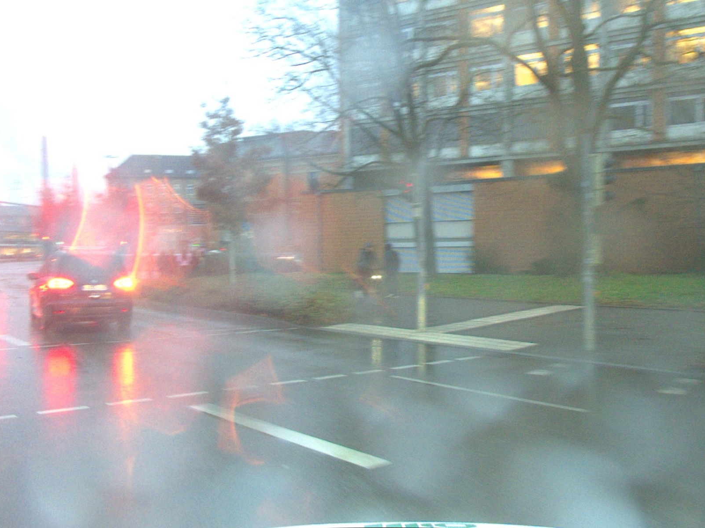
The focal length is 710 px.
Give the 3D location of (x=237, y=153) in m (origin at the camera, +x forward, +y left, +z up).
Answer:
(21.70, 3.48, 3.19)

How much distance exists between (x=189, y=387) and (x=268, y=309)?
1008 centimetres

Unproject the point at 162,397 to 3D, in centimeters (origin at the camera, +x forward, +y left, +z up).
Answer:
(821, 216, -145)

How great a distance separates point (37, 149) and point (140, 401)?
31.2 m

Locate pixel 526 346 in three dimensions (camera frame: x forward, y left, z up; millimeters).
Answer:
(12635, -3116, -1415)

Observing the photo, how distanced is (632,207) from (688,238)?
2882mm

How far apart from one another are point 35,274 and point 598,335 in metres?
30.3

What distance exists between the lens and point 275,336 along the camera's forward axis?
59.8ft

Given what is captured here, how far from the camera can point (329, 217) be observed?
4420 cm

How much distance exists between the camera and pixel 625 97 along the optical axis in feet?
67.7

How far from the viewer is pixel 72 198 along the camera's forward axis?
137 ft

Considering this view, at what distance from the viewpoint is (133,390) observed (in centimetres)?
870

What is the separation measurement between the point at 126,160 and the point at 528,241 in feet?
69.0

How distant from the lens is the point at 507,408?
24.7 feet

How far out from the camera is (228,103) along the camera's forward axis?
21.8 metres

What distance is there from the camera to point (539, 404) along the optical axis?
7.75 m

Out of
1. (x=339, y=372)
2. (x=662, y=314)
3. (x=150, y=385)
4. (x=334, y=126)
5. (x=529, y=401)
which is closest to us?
(x=529, y=401)

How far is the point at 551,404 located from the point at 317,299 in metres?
10.4

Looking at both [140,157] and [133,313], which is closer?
[133,313]

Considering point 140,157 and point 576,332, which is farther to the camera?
point 140,157

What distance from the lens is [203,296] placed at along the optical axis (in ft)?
73.8

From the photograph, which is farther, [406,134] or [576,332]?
[406,134]

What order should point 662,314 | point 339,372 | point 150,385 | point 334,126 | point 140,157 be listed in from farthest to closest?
point 140,157
point 334,126
point 662,314
point 339,372
point 150,385
